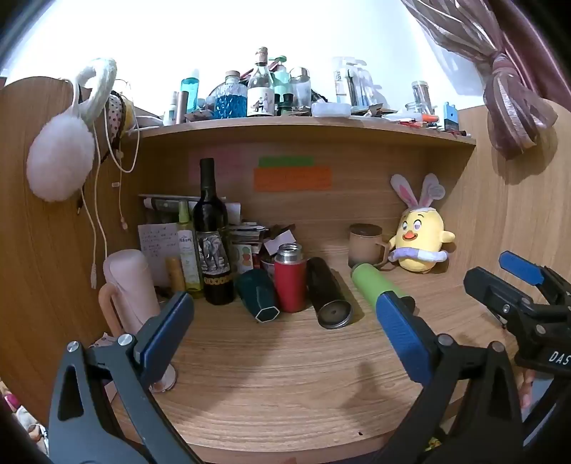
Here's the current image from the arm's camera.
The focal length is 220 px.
[INFO] the cluttered shelf at (307, 123) z distance from camera: 32.8 cm.
[INFO] depth reading for the pale bottle at (187, 250): 42.2 cm.
[INFO] the green cup at (371, 282) observed depth: 40.1 cm.
[INFO] distant one of the wooden desk at (271, 386), the red flask at (290, 278): The red flask.
[INFO] the yellow chick plush at (423, 239) ↔ the green cup at (371, 282) distance: 20.8 cm.
[INFO] range to the dark teal cup at (259, 294): 37.6 cm.
[INFO] lens-to-pink mug at (130, 286) distance: 26.4 cm.
[INFO] the wine bottle at (213, 236) camera distance: 38.9 cm.
